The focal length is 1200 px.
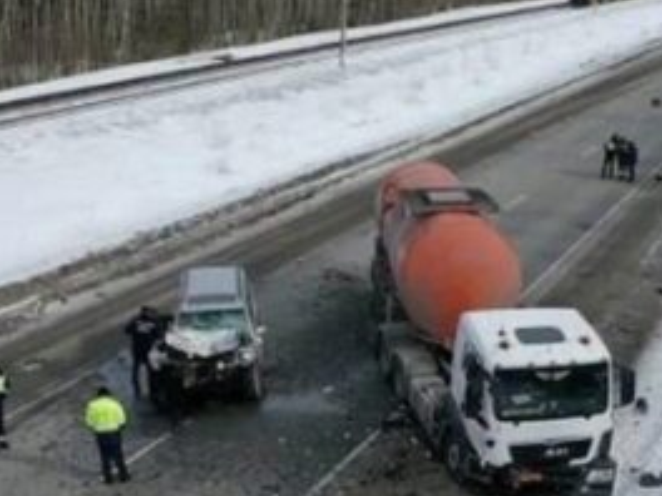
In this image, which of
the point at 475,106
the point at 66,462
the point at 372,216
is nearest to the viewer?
the point at 66,462

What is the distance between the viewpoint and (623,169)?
133 feet

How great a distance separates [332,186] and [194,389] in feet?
65.3

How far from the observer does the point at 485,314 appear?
59.9 ft

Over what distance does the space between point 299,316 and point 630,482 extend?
9910mm

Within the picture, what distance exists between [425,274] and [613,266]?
10810 millimetres

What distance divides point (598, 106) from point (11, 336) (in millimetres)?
39517

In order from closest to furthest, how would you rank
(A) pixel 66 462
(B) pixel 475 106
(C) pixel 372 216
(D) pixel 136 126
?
(A) pixel 66 462 < (C) pixel 372 216 < (D) pixel 136 126 < (B) pixel 475 106

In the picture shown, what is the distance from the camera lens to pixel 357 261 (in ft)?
101

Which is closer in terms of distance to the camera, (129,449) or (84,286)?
(129,449)

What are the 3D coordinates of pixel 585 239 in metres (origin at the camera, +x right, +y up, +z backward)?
(6.95, 0.24, -32.42)

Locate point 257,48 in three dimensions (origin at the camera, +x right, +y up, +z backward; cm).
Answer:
(-485, 1314, -8060)

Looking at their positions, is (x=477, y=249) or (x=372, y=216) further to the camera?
(x=372, y=216)

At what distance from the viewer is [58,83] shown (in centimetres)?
6262

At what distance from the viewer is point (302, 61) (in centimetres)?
7101

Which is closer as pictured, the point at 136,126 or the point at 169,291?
the point at 169,291

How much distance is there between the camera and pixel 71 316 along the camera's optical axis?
26.2 metres

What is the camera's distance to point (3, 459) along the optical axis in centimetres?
1898

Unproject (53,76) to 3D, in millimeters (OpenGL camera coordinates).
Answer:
(-15186, 9380, -67361)

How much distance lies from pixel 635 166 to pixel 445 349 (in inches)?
951

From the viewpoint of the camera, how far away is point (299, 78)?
62.9 metres

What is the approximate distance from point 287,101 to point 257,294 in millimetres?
28658

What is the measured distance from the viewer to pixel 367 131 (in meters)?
49.8
